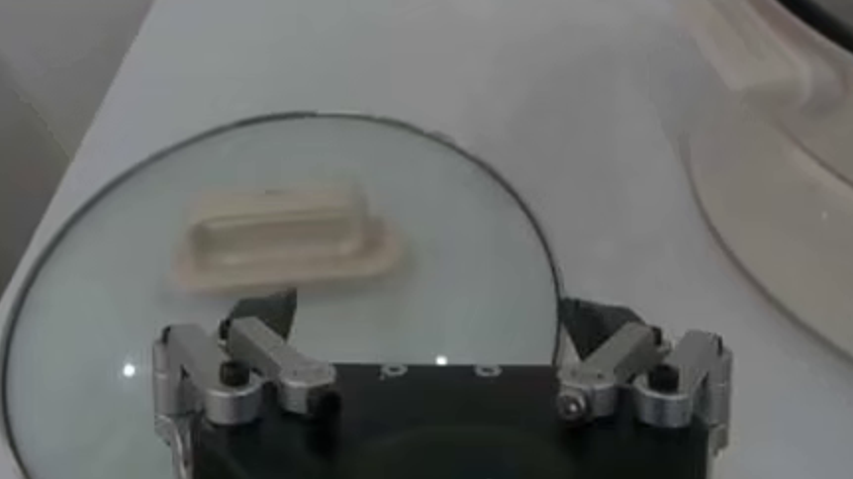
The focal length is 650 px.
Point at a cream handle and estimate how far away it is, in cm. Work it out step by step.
Location: (284, 238)
Endpoints: (176, 252), (392, 227)
Size in pixels = √((392 − 176)² + (252 − 227)²) = 217 px
Physical size ≈ 10.6 cm
Distance from the camera = focal length × physical size ÷ size in pixels = 650 × 10.6 ÷ 217 = 31.8 cm
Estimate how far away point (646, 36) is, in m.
0.530
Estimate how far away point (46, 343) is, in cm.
31.5
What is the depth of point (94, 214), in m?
0.380
